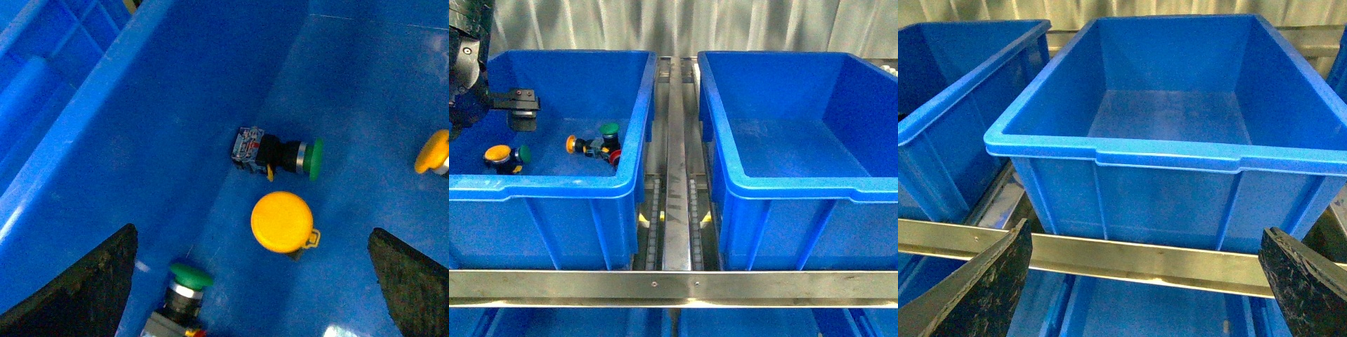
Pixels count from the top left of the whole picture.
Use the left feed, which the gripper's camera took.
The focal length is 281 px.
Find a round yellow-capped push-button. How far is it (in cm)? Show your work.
Pixel: (282, 221)
Opposite edges: (250, 222), (313, 222)
Size in pixels = 313 - 250 = 63 px
Physical size ≈ 4.4 cm
Depth = focal length * physical size / size in pixels = 281 * 4.4 / 63 = 19.6 cm
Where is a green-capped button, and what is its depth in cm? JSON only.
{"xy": [281, 151], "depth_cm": 24.7}
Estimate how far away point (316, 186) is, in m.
0.257
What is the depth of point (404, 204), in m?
0.234
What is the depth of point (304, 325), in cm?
21.7
